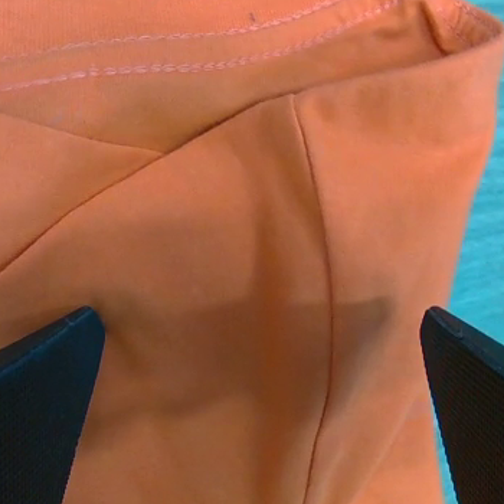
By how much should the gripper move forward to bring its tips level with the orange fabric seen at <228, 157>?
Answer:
Something like 3.8 cm.
